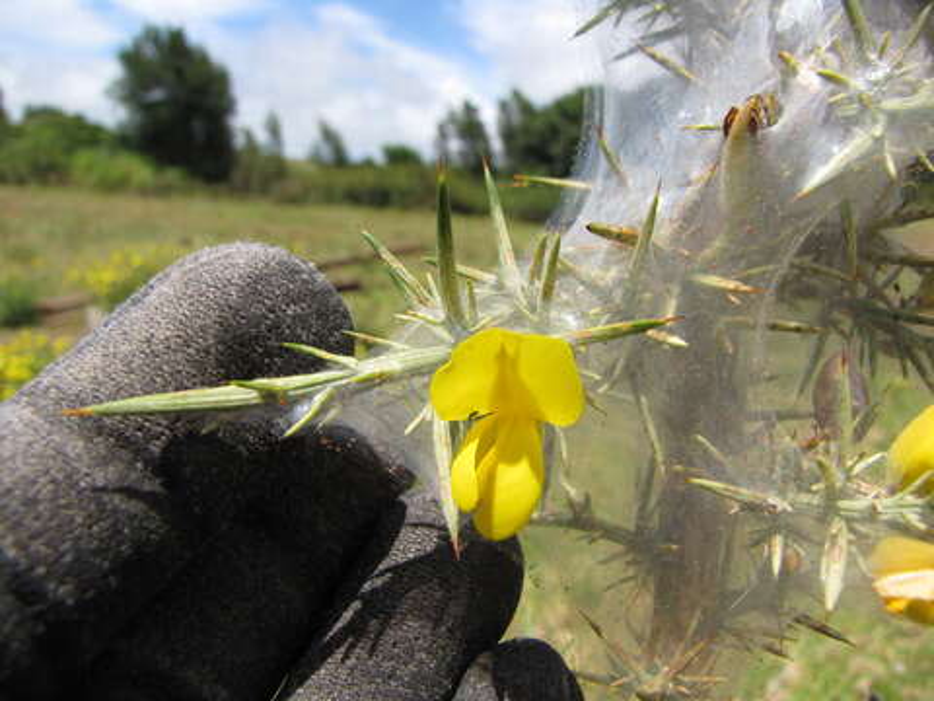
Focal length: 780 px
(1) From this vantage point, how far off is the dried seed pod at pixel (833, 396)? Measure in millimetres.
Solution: Around 104 millimetres
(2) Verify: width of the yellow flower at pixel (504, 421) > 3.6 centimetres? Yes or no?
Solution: No
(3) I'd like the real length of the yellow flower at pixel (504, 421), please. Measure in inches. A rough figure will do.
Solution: Around 1 inch
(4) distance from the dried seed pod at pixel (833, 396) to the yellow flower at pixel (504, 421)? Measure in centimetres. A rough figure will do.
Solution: Around 5 centimetres
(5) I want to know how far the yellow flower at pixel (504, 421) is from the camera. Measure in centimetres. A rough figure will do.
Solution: Around 9 centimetres
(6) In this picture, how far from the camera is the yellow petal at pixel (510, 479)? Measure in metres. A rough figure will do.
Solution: Around 0.08 metres
